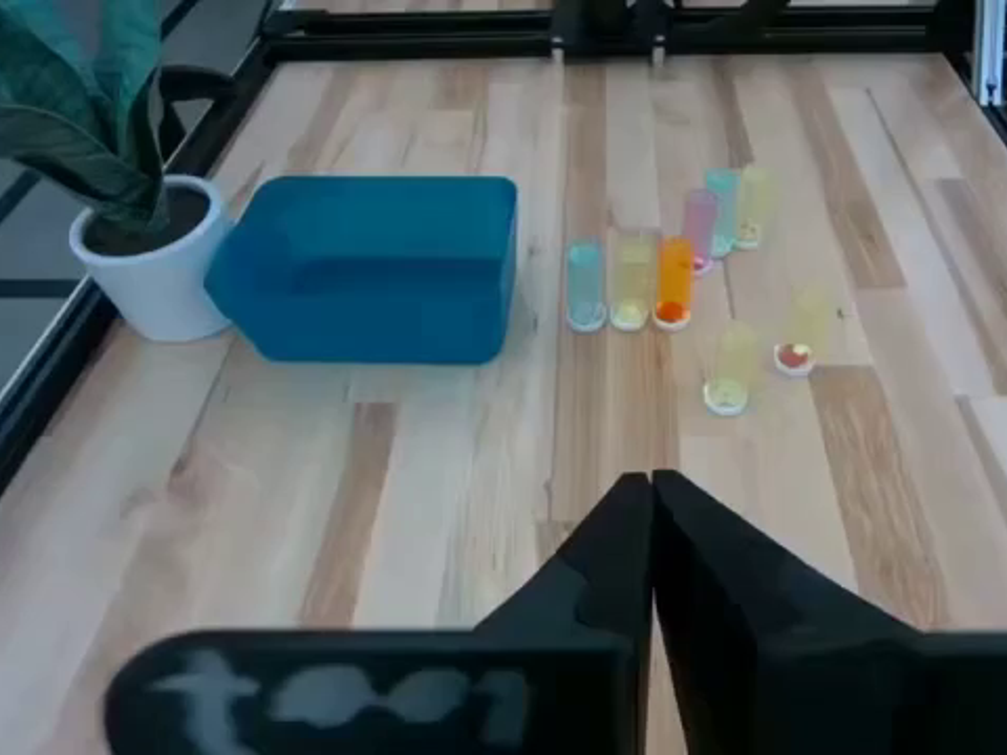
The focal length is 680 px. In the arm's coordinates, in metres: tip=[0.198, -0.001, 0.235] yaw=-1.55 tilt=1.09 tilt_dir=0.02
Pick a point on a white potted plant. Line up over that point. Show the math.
White potted plant: pixel (55, 114)
Going straight down, the gripper lands: below the picture
Error right in the picture ≈ -0.279 m
Error up in the picture ≈ 0.265 m
Picture right, in the arm's axes = (cos(yaw), sin(yaw)) = (cos(-1.55), sin(-1.55)) = (0.021, -1.000)
Picture up, in the arm's axes = (-sin(yaw), cos(yaw)) = (1.000, 0.021)
Move = error right × picture right + error up × picture up = -0.279 × (0.021, -1.000) + 0.265 × (1.000, 0.021) = (0.259, 0.285) m
Target = tip + move = (0.198, -0.001) + (0.259, 0.285) = (0.457, 0.284) m
Distance to move = √(0.259² + 0.285²) = 0.385 m
Lined up to begin with (within 0.02 m)? 0.385 ≥ 0.02, so no
